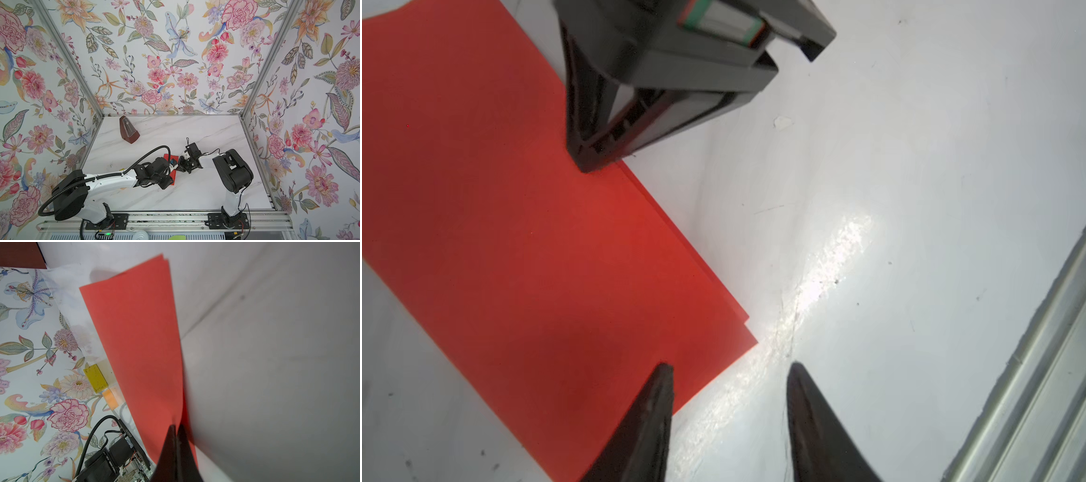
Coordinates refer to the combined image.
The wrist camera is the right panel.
- the red paper at (x=503, y=221) left/right of gripper: left
- the red paper at (x=503, y=221) forward separation from fingertips along the gripper's axis: 5.8 centimeters
